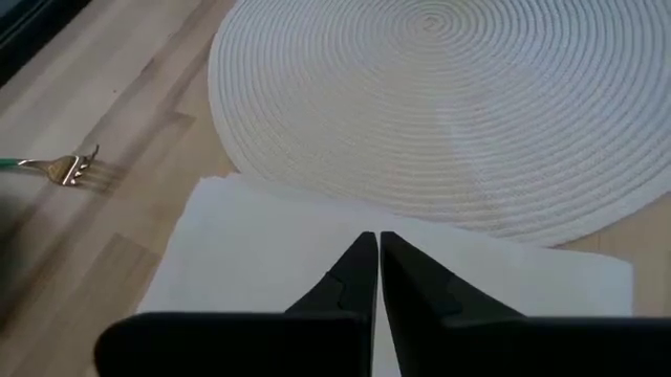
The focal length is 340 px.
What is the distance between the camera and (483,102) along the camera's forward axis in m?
0.23

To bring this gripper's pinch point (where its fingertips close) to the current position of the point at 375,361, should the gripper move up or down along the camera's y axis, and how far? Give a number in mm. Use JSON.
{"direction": "down", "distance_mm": 67}

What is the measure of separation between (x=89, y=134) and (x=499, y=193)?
12.70 inches

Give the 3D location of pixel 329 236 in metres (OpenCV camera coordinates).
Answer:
(-0.005, 0.027, 0.206)

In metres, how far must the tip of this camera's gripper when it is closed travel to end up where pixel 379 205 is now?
0.10

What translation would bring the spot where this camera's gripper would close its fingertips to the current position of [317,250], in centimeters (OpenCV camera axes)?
(-2.3, 1.6, 9.3)

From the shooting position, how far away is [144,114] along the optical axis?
28.5 centimetres

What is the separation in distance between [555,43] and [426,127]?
0.12m

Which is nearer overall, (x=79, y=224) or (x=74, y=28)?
(x=79, y=224)

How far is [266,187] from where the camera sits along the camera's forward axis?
229 mm

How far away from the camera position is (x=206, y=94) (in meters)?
0.28

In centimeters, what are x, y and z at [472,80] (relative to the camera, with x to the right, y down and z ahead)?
(9.5, -7.9, 24.0)

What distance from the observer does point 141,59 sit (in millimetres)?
321

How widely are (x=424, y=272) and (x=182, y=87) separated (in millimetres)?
288

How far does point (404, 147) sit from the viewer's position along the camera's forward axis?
22.4cm

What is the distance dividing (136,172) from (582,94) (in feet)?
1.05

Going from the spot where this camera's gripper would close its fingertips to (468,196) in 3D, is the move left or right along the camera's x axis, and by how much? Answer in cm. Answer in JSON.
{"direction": "right", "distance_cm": 6.7}

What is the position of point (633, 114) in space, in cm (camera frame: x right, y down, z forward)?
(18.5, -4.8, 21.0)

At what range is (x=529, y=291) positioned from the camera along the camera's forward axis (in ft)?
0.58

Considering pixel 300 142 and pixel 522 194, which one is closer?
pixel 522 194

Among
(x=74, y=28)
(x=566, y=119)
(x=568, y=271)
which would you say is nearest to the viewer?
(x=568, y=271)

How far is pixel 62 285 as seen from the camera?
0.22 m

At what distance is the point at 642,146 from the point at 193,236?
28.3 cm

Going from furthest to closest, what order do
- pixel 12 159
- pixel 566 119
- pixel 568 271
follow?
pixel 12 159, pixel 566 119, pixel 568 271

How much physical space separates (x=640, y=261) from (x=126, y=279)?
298 mm

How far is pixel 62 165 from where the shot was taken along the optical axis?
27.0cm
